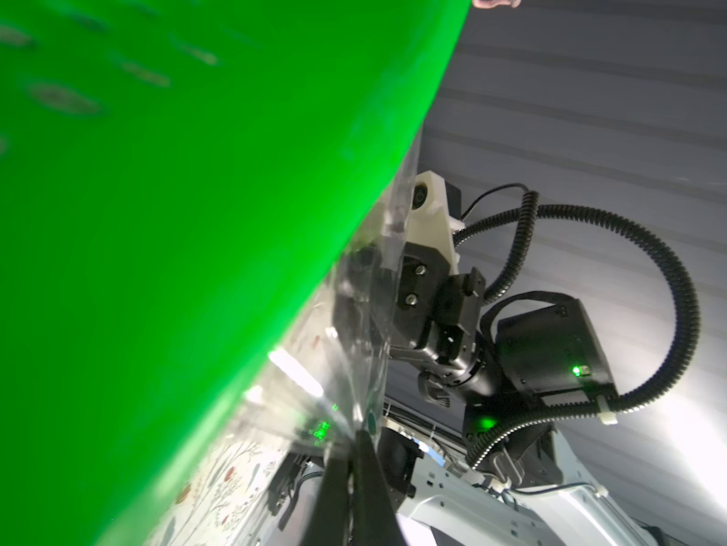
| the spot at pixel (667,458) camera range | 0.589 m |
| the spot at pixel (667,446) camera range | 0.580 m |
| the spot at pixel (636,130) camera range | 0.424 m |
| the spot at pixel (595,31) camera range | 0.403 m |
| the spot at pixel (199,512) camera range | 0.224 m |
